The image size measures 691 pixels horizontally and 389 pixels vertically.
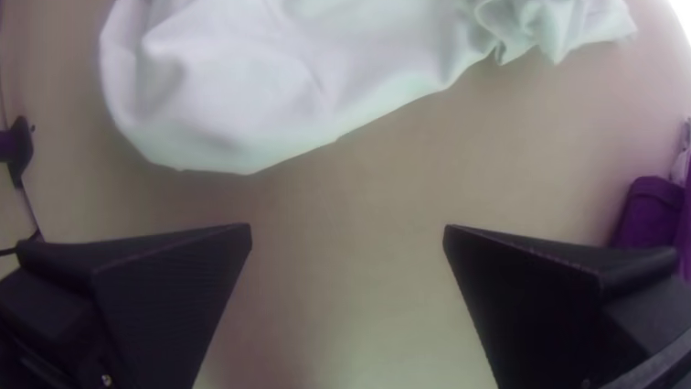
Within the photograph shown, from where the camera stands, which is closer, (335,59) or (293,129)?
(293,129)

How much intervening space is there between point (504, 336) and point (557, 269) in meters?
0.029

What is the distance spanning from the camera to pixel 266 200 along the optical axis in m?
0.184

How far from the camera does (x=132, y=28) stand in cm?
14.9

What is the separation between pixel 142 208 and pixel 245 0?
14.7 centimetres

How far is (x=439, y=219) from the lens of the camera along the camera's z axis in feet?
0.624

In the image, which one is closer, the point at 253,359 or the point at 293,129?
the point at 293,129

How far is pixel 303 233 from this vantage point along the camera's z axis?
18.7 cm

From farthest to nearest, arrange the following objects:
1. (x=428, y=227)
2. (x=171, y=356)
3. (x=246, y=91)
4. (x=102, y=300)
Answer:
(x=428, y=227)
(x=246, y=91)
(x=171, y=356)
(x=102, y=300)

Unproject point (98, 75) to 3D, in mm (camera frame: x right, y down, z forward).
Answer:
(-187, -81, 168)

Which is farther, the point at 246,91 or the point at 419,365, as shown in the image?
the point at 419,365

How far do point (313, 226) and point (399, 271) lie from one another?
61 mm

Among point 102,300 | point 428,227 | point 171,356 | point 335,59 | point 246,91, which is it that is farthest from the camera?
point 428,227

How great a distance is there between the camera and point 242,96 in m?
0.129

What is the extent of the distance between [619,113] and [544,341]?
0.259 meters

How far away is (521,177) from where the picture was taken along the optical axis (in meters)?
0.191

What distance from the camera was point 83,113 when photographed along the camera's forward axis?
170 millimetres

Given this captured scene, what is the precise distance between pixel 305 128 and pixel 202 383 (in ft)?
0.691

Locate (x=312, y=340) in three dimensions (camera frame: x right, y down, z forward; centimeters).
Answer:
(-2.2, 9.8, 19.4)

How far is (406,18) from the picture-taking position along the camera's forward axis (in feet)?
0.579

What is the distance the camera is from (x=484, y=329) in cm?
8.2

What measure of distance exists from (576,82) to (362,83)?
176 millimetres

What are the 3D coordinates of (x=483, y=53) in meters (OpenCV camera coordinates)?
(0.092, -0.091, 0.179)
